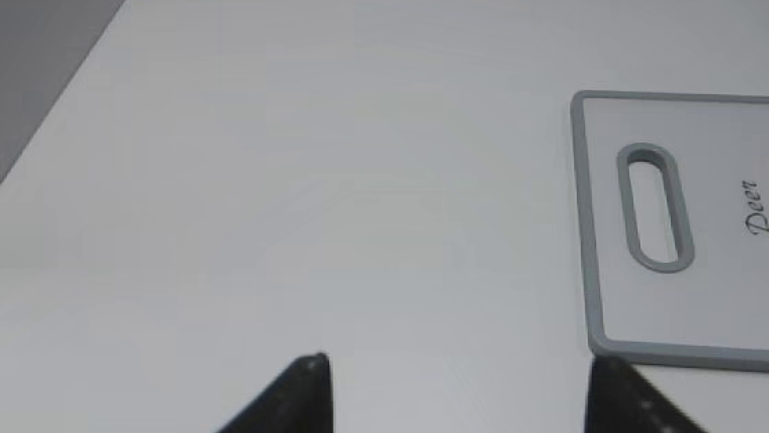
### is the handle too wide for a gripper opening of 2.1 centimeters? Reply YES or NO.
YES

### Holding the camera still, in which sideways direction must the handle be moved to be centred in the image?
left

